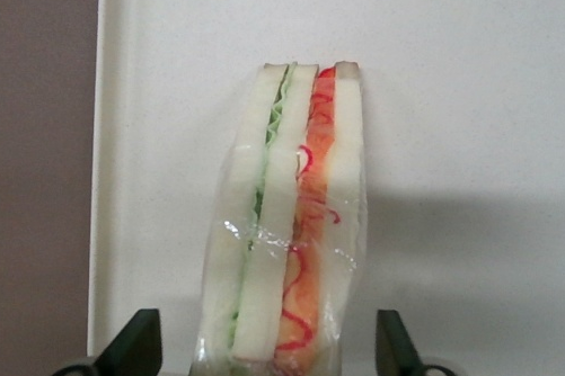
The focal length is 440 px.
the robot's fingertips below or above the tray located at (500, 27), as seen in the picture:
Below
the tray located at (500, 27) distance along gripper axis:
6.3 cm
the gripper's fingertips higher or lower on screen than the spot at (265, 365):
Higher
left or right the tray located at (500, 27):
Right
